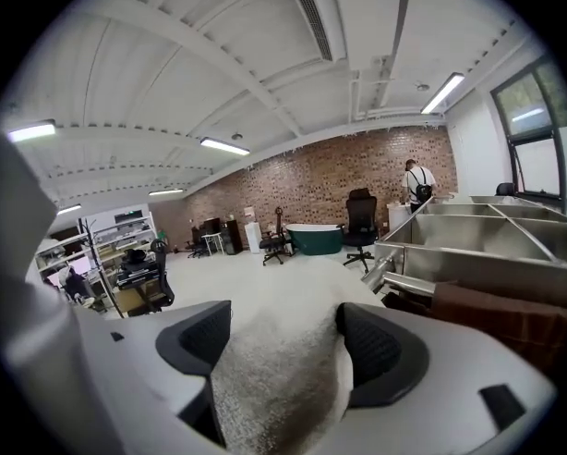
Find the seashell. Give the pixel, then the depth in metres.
I can't spot any seashell.
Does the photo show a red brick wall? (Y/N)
Y
